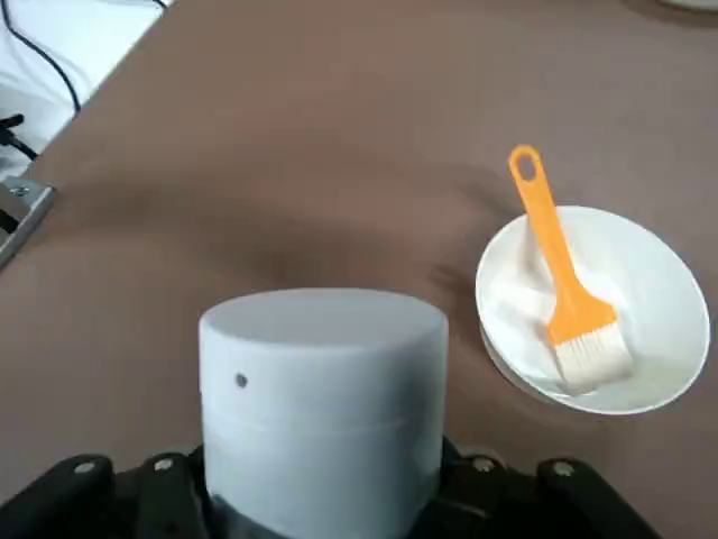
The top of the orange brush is 2.3 in above the table.
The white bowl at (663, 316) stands 1.9 in high.
